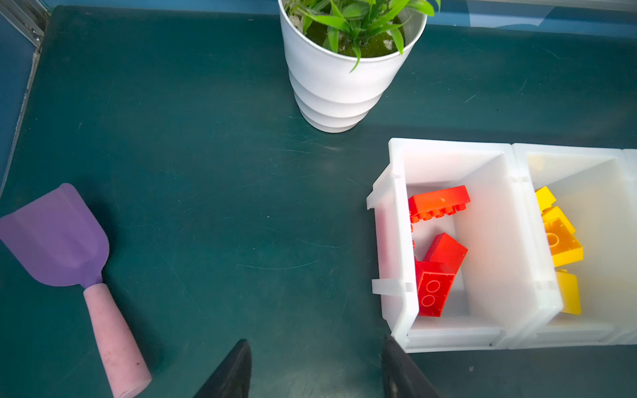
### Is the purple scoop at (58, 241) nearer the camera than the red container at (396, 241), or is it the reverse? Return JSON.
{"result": "red container"}

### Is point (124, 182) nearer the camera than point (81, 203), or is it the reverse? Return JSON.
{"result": "point (81, 203)"}

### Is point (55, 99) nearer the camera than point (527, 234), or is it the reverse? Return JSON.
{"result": "point (527, 234)"}

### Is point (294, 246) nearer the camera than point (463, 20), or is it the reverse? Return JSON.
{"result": "point (294, 246)"}

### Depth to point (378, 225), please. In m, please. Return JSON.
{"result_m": 0.252}

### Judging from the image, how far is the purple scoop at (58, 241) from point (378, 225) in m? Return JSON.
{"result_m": 0.326}

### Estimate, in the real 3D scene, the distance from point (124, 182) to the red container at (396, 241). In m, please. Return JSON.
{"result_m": 0.294}

